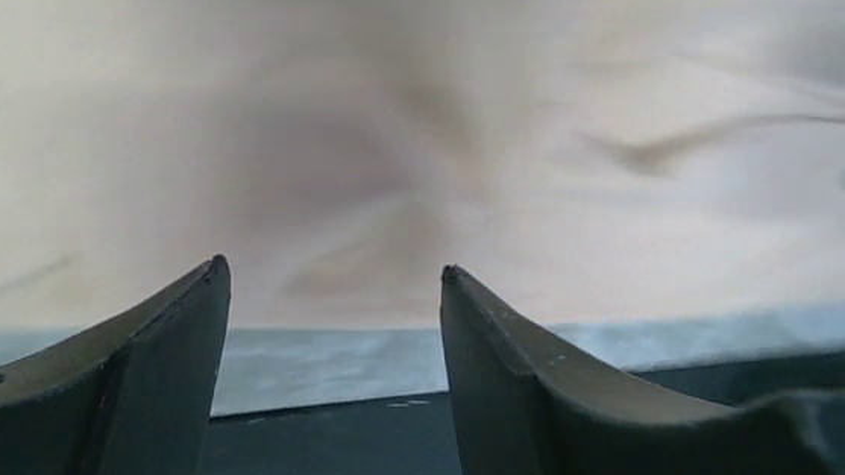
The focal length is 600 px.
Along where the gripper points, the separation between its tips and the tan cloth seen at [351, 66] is 9.6 centimetres.
